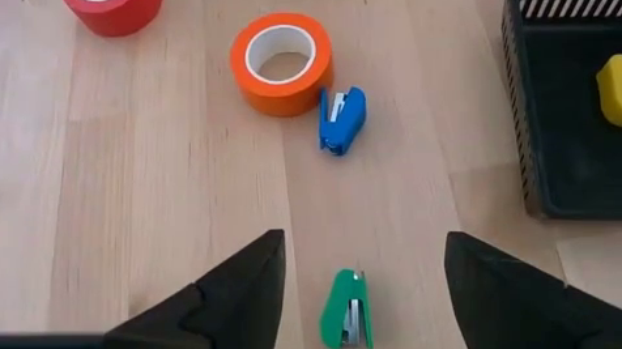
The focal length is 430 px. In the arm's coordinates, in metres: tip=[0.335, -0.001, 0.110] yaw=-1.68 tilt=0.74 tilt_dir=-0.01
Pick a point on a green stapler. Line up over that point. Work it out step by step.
Green stapler: at (348, 310)
Where the gripper would land: (373, 298)
Offset right in the picture ~ -0.012 m
Offset up in the picture ~ -0.007 m
Picture right, in the arm's axes = (cos(yaw), sin(yaw)) = (cos(-1.68), sin(-1.68)) = (-0.109, -0.994)
Picture up, in the arm's axes = (-sin(yaw), cos(yaw)) = (0.994, -0.109)
Move = offset right * picture right + offset up * picture up = -0.012 * (-0.109, -0.994) + (-0.007) * (0.994, -0.109) = (-0.006, 0.013) m
Goal = tip + move = (0.335, -0.001) + (-0.006, 0.013) = (0.329, 0.012) m
Length of the move = sqrt((-0.006)**2 + 0.013**2) = 0.014 m
Lined up to begin with (within 0.02 m)? 0.014 < 0.02, so yes
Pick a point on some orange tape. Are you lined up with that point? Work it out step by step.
Orange tape: at (282, 62)
Where the gripper would land: (373, 298)
Offset right in the picture ~ -0.054 m
Offset up in the picture ~ 0.149 m
Picture right, in the arm's axes = (cos(yaw), sin(yaw)) = (cos(-1.68), sin(-1.68)) = (-0.109, -0.994)
Picture up, in the arm's axes = (-sin(yaw), cos(yaw)) = (0.994, -0.109)
Move = offset right * picture right + offset up * picture up = -0.054 * (-0.109, -0.994) + 0.149 * (0.994, -0.109) = (0.154, 0.037) m
Goal = tip + move = (0.335, -0.001) + (0.154, 0.037) = (0.489, 0.036) m
Length of the move = sqrt(0.154**2 + 0.037**2) = 0.158 m
Lined up (within 0.02 m)? 0.158 >= 0.02, so no
